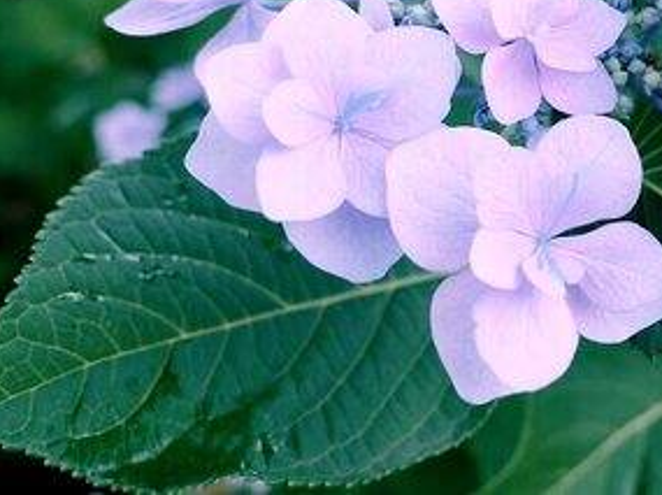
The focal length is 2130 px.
In the real scene, the hydrangea flower cluster at 549,77 and the pale purple floret at 321,126 are separated by 3.3 centimetres, point to point.
The pale purple floret at 321,126 has a depth from the camera of 29.6 centimetres.
The scene depth at the hydrangea flower cluster at 549,77 is 30.6 centimetres.
Along the camera's viewing axis, the surface at 491,300 is 28.9 centimetres out.
The surface at 512,84 sits 30.3 centimetres from the camera.
The surface at 444,231 and the surface at 409,187 are 0.8 centimetres apart.
The photo places the surface at 444,231 at a depth of 29.1 centimetres.
